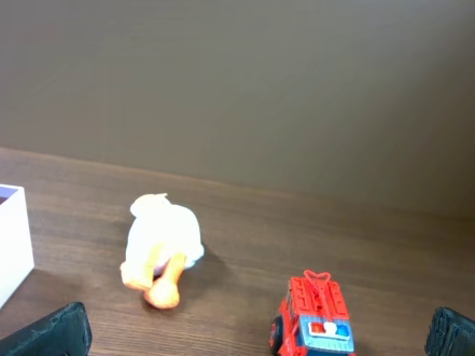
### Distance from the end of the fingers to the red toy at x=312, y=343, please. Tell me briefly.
Straight-line range from the fingertips to the red toy at x=312, y=343: 17.5 centimeters.

